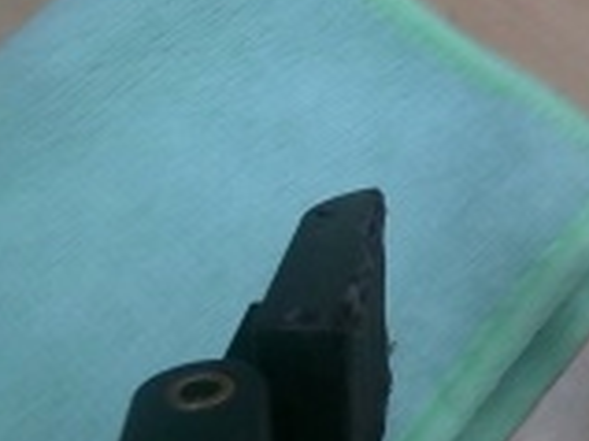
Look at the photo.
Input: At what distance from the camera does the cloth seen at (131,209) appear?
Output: Approx. 16 cm
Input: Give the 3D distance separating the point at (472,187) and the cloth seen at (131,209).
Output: Approx. 6 cm
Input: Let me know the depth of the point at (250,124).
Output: Approx. 16 cm
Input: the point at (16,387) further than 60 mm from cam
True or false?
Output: True
